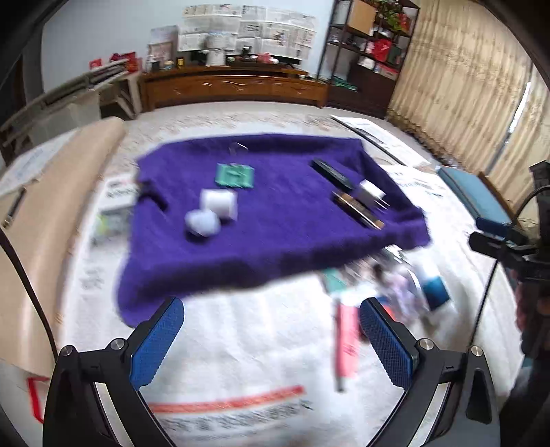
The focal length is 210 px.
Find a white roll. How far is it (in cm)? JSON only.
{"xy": [220, 204], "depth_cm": 20.5}
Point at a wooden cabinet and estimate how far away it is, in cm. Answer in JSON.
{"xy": [234, 88], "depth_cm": 156.9}
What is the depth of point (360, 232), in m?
0.20
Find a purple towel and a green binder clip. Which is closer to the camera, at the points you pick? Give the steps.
Purple towel: pixel (275, 234), depth ≈ 22.2 cm
Green binder clip: pixel (234, 175), depth ≈ 25.4 cm
Compare the depths: 22.2 < 25.4
Answer: purple towel
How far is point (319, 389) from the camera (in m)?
0.14
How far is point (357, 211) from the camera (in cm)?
25.1
